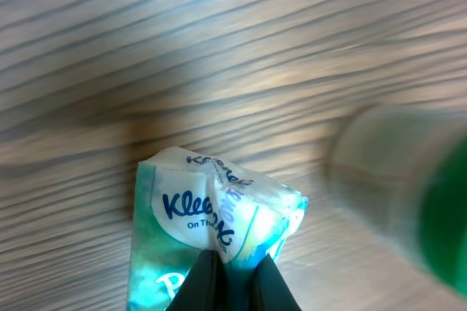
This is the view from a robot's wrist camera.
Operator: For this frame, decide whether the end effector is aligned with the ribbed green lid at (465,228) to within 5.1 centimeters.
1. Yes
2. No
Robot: 2
